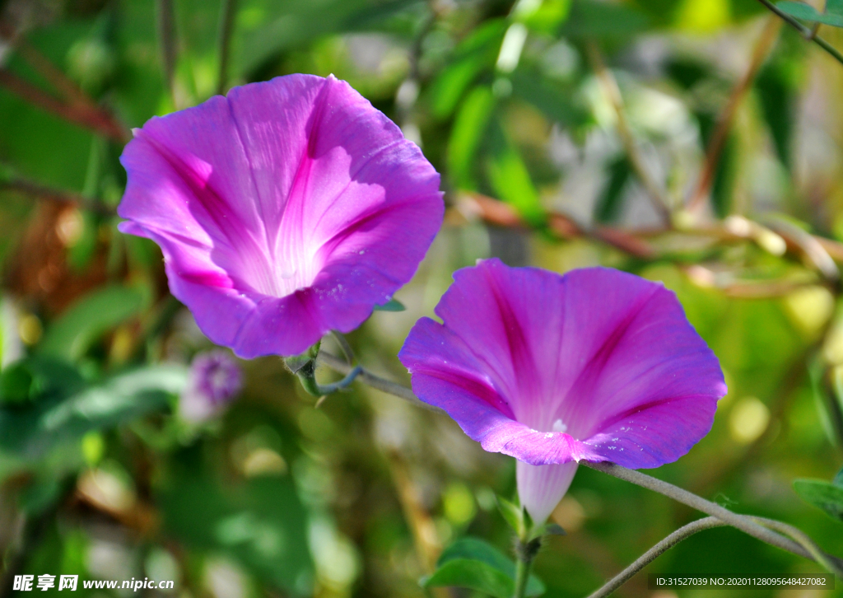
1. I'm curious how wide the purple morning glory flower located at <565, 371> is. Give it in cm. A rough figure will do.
6 cm
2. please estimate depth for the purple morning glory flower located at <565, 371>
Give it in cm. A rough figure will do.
20 cm
